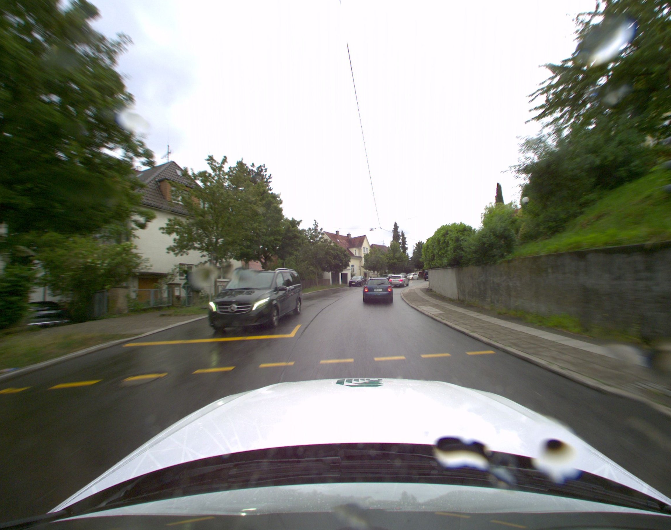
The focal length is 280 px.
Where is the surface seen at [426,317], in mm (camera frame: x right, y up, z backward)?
(3304, -1874, -9883)

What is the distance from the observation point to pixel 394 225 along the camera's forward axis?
68.2m

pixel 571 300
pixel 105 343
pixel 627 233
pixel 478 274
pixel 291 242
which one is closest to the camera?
pixel 627 233

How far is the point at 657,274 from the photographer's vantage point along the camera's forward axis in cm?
469

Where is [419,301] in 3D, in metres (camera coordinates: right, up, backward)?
(4.60, -1.96, -14.96)

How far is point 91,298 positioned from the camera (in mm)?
14982

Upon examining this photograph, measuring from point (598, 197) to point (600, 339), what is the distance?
632cm

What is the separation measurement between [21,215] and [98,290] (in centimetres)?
921

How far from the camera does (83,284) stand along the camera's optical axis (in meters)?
14.6

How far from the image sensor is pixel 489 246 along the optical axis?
32.7 ft

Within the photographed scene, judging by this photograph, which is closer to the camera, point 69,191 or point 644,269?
point 644,269

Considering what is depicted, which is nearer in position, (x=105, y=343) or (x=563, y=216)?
(x=105, y=343)

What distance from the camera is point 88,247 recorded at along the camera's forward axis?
1508 cm

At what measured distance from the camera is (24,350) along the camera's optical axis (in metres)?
6.30

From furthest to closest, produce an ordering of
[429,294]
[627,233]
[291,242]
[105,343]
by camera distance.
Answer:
[291,242]
[429,294]
[105,343]
[627,233]

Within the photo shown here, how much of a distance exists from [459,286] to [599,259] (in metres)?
8.00

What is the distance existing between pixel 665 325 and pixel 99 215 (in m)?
11.8

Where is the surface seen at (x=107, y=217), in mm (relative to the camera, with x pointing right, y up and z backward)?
(-5474, 1117, -7289)

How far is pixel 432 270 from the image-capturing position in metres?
20.6

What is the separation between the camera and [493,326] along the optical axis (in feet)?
23.8

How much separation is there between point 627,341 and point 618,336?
259 millimetres

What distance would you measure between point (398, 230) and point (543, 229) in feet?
196

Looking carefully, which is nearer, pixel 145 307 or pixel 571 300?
pixel 571 300
